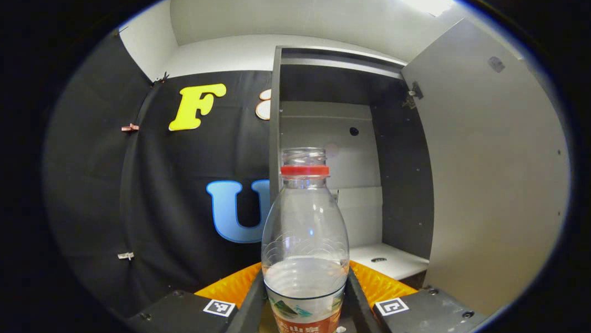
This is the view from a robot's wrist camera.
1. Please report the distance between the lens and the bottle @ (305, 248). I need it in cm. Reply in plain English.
9.2 centimetres or so.
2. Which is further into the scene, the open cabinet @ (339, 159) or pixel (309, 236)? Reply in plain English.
The open cabinet @ (339, 159), it's more distant.
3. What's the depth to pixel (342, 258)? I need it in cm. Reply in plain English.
I'd say 9.5 centimetres.
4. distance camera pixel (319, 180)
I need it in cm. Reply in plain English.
Depth: 10.8 centimetres.
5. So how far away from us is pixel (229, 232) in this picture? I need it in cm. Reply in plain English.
64.0 centimetres from the camera.
